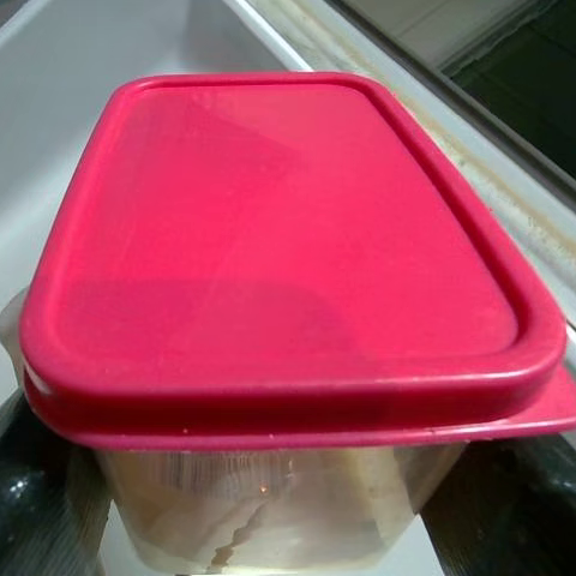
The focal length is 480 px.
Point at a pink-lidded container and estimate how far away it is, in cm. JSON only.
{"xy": [281, 312], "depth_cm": 5.7}
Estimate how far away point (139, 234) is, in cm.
6.5
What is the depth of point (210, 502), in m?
0.072
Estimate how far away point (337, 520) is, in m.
0.076
